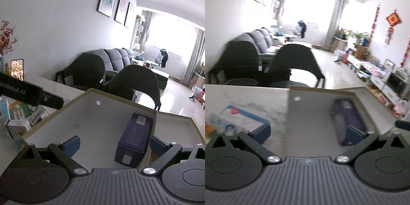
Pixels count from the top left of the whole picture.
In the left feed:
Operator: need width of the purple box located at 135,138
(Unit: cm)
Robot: Approx. 6.8 cm.
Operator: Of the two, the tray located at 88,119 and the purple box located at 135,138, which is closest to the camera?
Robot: The purple box.
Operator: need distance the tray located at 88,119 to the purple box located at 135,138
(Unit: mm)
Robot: Approx. 207 mm.
